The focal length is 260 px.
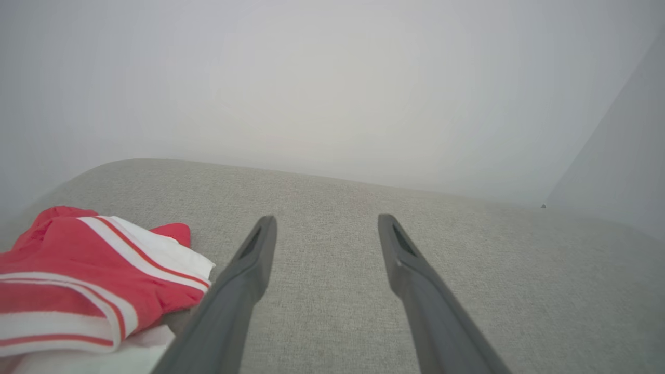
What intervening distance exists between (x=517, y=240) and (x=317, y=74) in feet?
1.33

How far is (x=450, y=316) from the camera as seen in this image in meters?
0.06

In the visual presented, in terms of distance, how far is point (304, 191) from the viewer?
0.38 m

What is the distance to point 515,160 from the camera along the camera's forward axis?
0.58 metres

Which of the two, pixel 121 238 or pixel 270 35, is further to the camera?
pixel 270 35

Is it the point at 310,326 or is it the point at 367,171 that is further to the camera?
the point at 367,171

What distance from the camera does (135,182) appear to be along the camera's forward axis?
36.6cm

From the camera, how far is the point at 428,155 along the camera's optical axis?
553mm

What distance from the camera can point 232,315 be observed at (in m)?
0.06

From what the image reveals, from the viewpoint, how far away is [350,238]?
0.996ft

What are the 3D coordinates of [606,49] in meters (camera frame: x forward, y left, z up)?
(0.476, -0.551, 0.265)

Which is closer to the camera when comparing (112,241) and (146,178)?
(112,241)

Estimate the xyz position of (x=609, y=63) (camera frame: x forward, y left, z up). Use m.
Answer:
(0.490, -0.573, 0.243)

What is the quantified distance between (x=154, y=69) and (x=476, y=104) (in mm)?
608

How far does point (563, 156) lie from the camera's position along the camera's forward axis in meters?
0.58

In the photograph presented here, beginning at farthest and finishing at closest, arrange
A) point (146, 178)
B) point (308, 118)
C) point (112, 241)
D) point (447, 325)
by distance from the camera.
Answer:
point (308, 118) → point (146, 178) → point (112, 241) → point (447, 325)

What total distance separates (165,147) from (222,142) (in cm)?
12.0

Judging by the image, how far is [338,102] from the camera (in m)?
0.49

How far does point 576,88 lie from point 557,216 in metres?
0.30

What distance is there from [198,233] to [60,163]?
520mm

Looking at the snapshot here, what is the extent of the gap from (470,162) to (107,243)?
61.9 cm

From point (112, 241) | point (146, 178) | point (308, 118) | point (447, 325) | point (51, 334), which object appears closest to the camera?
point (447, 325)

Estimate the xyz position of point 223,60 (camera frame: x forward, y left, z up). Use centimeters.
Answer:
(43.9, 18.5, 20.9)
